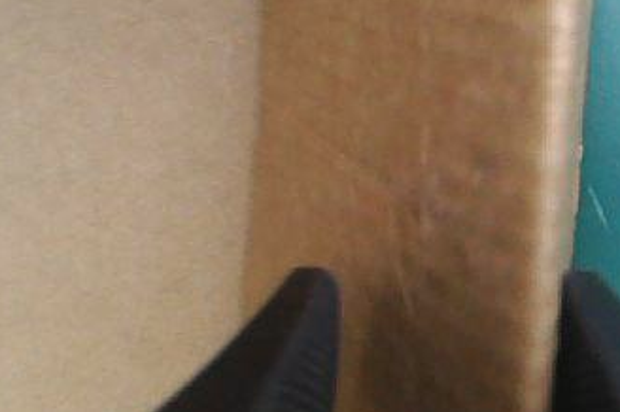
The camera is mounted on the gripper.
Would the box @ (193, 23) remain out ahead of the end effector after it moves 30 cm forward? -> No.
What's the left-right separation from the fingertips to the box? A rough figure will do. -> Should be 6 cm left.
